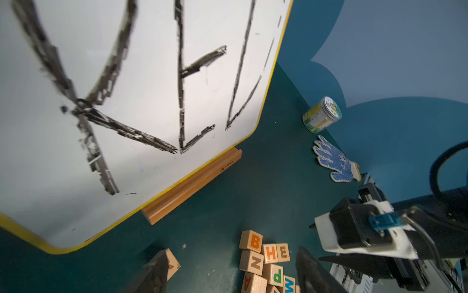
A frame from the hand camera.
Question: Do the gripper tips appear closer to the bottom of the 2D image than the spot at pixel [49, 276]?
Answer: no

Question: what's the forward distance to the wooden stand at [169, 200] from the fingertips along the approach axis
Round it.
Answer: 0.11 meters

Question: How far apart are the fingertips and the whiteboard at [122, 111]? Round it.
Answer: 0.12 meters

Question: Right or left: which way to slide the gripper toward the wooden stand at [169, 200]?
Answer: left

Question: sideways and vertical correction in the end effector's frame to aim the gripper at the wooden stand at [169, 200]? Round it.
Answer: left: 0.08 meters, down: 0.06 meters

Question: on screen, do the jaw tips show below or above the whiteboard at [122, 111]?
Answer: below

